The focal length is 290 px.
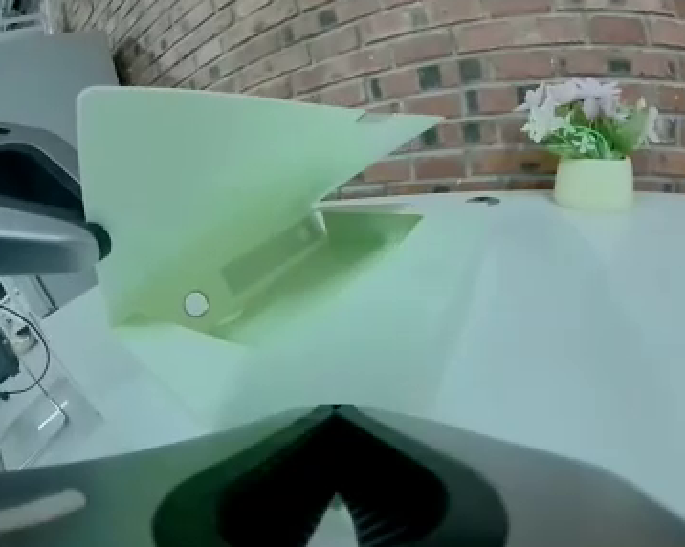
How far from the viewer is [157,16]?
0.609 metres

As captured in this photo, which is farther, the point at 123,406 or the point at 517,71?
the point at 517,71

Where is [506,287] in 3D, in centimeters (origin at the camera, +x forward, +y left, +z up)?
(26.6, -16.2, -1.5)

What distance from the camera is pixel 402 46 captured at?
464mm

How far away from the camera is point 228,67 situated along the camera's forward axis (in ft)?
2.062

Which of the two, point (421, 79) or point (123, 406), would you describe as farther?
point (421, 79)

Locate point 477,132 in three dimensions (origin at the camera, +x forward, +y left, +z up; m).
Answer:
(0.497, -0.262, 0.270)

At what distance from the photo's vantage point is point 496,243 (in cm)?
34.2

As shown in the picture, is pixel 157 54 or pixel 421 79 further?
pixel 157 54

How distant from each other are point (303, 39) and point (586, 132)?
57.5 centimetres

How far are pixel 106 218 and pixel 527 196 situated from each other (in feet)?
1.877

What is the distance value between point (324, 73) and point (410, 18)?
0.214 meters

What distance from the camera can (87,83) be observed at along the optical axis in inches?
24.80

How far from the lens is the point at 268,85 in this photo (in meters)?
0.616

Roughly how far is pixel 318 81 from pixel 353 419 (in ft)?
2.206

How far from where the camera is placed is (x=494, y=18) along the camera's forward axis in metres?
0.372

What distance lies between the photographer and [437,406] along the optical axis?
178 millimetres

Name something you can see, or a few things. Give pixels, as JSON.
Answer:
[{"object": "cover", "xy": [211, 188]}]
